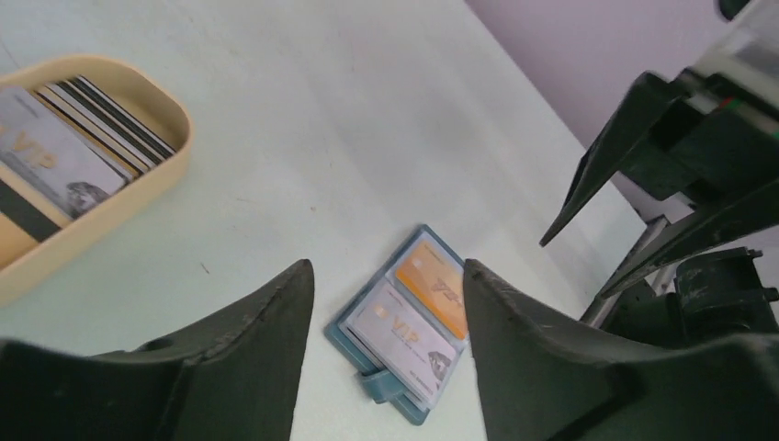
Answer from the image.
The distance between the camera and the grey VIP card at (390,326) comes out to 31.6cm.
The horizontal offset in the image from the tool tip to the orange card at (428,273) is 3.6cm to the right.
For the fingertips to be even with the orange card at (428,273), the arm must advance 11.3cm.
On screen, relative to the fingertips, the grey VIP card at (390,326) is lower.
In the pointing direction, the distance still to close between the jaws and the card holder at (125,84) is 17.8cm.
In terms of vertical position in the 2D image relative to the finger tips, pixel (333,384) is further down.
